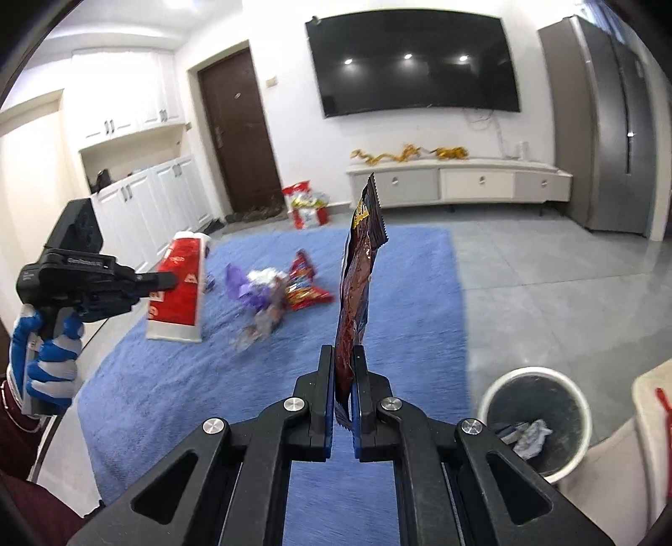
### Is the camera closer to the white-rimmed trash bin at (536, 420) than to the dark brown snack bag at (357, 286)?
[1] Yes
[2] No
2

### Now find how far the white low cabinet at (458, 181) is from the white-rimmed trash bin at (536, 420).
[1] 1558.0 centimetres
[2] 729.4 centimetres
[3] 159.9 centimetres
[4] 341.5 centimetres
3

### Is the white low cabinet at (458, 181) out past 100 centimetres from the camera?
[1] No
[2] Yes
2

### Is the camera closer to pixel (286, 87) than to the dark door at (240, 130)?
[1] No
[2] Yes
2

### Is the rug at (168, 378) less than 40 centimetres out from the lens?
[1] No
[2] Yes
2

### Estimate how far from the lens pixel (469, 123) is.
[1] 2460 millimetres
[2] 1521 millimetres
2

